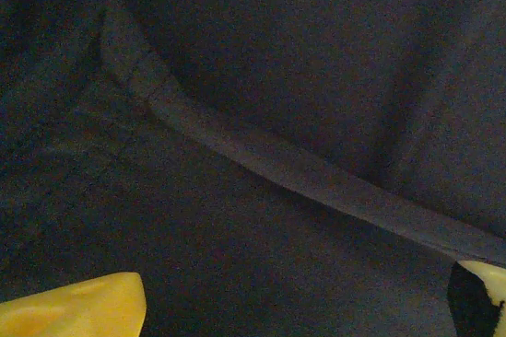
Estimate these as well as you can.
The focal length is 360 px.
In the wrist camera image, the vertical offset of the stitched hem ridge at <304, 179> from the gripper's pointing line is 0.5 centimeters up.
In camera coordinates, the stitched hem ridge at <304, 179> has a depth of 13.0 centimeters.
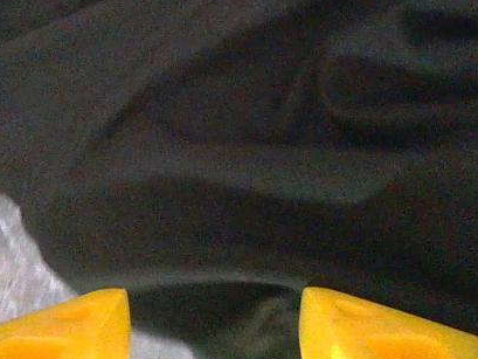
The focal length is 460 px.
In the wrist camera image, the vertical offset of the shirt at <208, 36> from the gripper's pointing line is 4.6 centimeters up.
In camera coordinates, the shirt at <208, 36> has a depth of 11.0 centimeters.
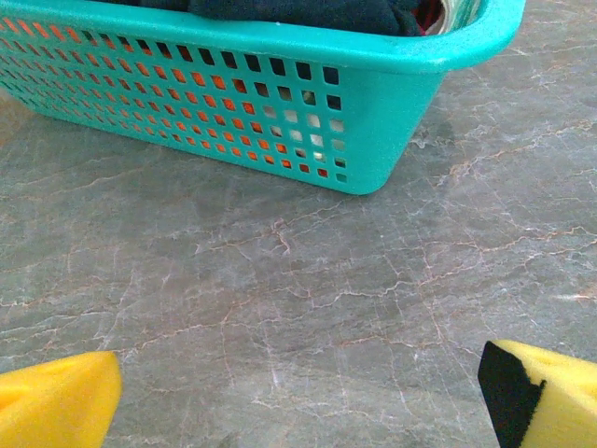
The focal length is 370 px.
In the wrist camera image, the vertical offset of the teal basket at <392, 112> from the gripper's pointing line is 5.0 centimeters up.
In camera coordinates, the teal basket at <392, 112> has a depth of 14.0 centimeters.
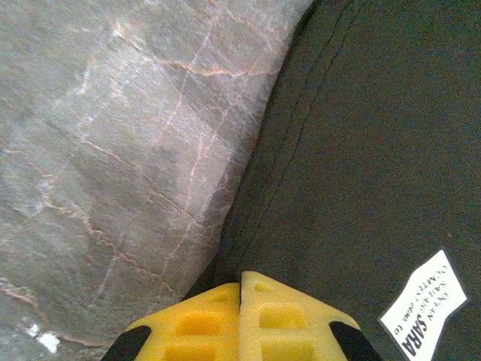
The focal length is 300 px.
In the wrist camera image, the vertical offset of the black t-shirt at <361, 150> from the gripper's pointing line is 3.0 centimeters up.
In camera coordinates, the black t-shirt at <361, 150> has a depth of 12.2 centimeters.
